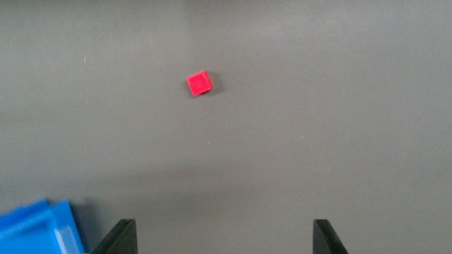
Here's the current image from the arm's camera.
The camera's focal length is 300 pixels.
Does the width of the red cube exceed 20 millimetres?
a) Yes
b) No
a)
